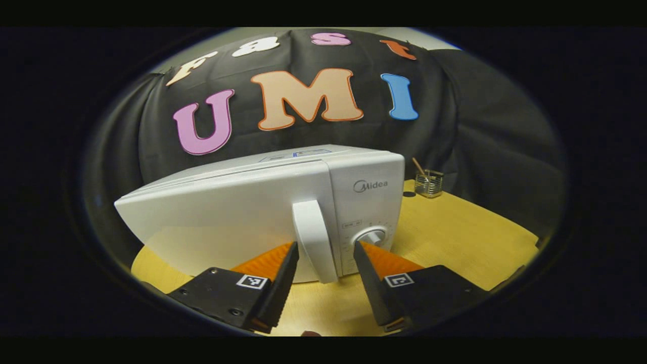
Q1. Say the depth of the surface at (190, 163). Use centimeters. Tell me briefly.
A1. Roughly 43.8 cm.

Q2. what's the real distance the surface at (202, 233) to the surface at (431, 223)
Use centimeters. Tell me briefly.
A2. Looks like 44.9 cm.

Q3. Please identify which of the surface at (431, 223) and the surface at (312, 190) is nearest the camera. Answer in a sentence.
A3. The surface at (312, 190) sits closer.

Q4. How far off is the surface at (387, 189) from whoever took this picture (centimeters)? Tell me briefly.
A4. About 14.5 cm from the camera.

Q5. How far away from the viewer does the surface at (335, 192) sit (centimeters)? Tell me briefly.
A5. Around 13.7 cm.

